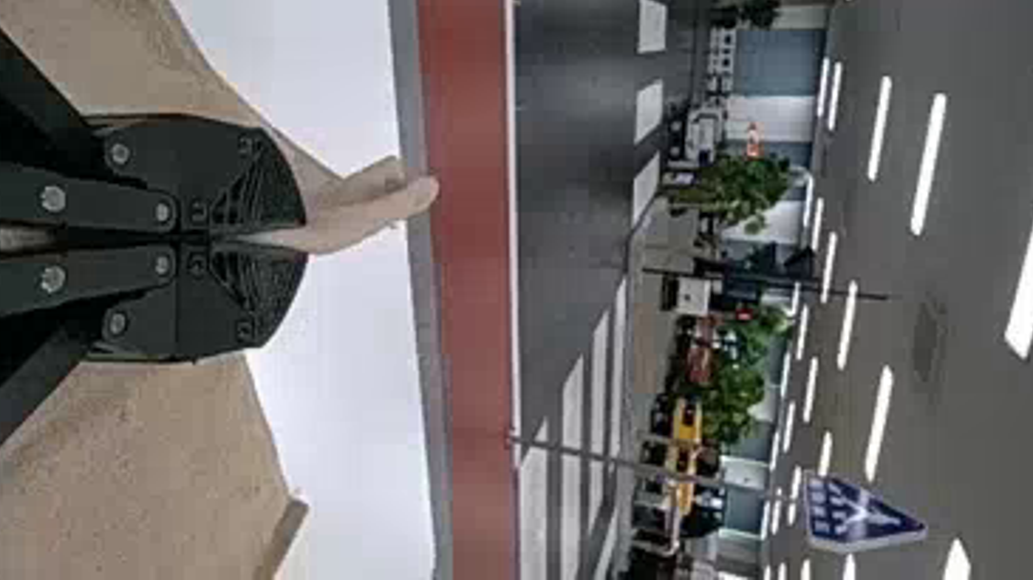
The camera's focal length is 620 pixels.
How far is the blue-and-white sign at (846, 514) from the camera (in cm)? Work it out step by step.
Real span: about 43.6 cm
Opposite edges: (808, 514), (904, 514)
Span in pixels = 904 - 808 = 96 px
Distance from the camera = focal length * real span / span in pixels = 620 * 43.6 / 96 = 281.6 cm
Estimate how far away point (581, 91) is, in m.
4.41
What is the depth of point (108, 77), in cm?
31.1
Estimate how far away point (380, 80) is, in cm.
52.3
